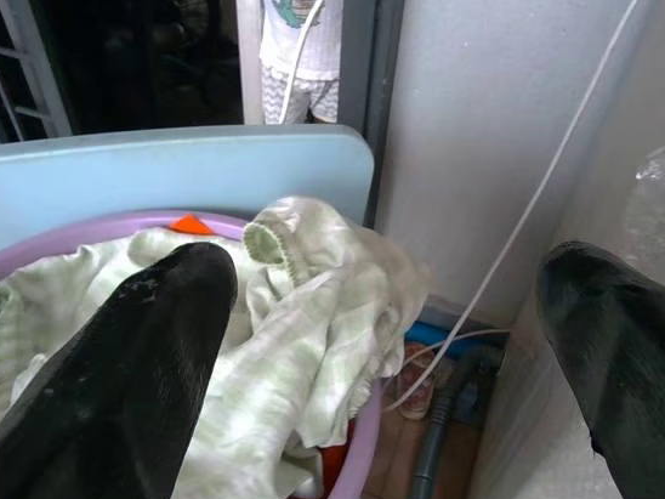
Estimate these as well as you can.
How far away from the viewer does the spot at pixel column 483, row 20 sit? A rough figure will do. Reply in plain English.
The camera is separated from the spot at pixel column 483, row 20 by 0.67 metres.
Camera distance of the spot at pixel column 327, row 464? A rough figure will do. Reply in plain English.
The camera's distance to the spot at pixel column 327, row 464 comes out to 0.28 metres.
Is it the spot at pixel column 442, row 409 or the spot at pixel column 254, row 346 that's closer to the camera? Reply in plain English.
Between the spot at pixel column 442, row 409 and the spot at pixel column 254, row 346, the lens is nearest to the spot at pixel column 254, row 346.
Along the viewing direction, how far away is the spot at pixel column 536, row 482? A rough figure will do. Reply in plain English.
The spot at pixel column 536, row 482 lies at roughly 0.34 metres from the camera.
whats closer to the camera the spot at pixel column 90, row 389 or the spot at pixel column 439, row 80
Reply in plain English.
Between the spot at pixel column 90, row 389 and the spot at pixel column 439, row 80, the one more in the foreground is the spot at pixel column 90, row 389.
